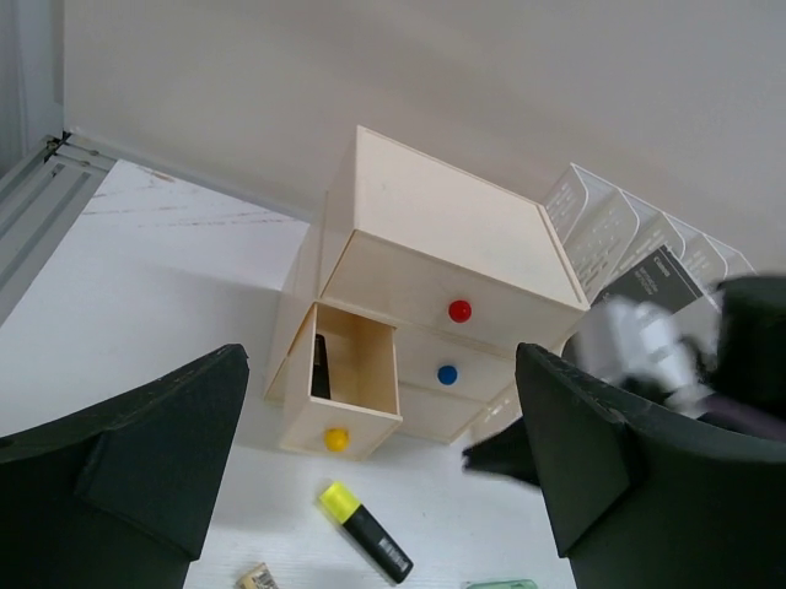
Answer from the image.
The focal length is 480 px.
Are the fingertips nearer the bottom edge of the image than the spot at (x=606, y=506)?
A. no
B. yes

A

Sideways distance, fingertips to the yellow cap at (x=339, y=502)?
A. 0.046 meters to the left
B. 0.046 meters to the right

A

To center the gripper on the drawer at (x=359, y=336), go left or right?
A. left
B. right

A

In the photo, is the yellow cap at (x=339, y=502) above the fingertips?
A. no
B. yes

A

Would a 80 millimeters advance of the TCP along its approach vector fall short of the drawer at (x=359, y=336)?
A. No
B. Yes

B

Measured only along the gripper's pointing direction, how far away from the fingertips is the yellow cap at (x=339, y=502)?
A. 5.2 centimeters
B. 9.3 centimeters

A

